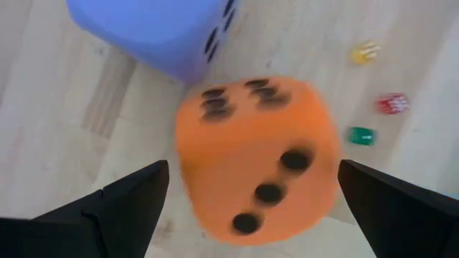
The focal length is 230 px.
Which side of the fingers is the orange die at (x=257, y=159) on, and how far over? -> Right by 0.2 centimeters
